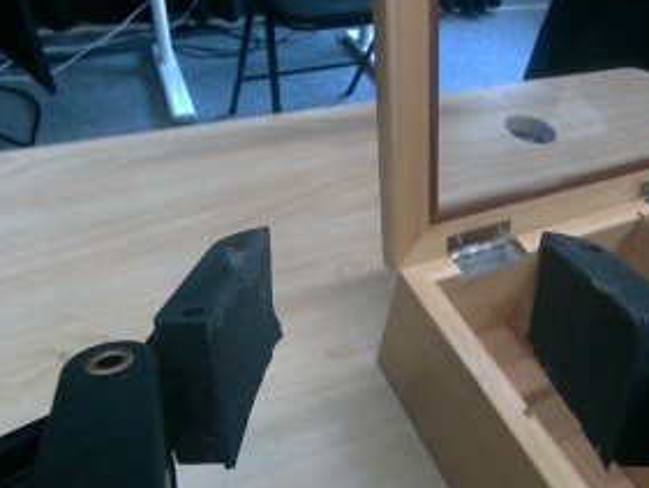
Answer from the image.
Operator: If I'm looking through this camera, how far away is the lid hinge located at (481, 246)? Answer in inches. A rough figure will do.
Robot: 9 in, roughly.
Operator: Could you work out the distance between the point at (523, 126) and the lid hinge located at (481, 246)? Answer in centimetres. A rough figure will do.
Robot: Roughly 7 cm.
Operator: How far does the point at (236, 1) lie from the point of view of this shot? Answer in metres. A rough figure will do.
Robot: Somewhere near 1.88 m.
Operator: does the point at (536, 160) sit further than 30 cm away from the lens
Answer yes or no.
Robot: No.
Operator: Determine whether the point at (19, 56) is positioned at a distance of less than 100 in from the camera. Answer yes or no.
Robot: Yes.
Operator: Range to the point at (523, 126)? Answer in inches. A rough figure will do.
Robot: The depth is 10 in.
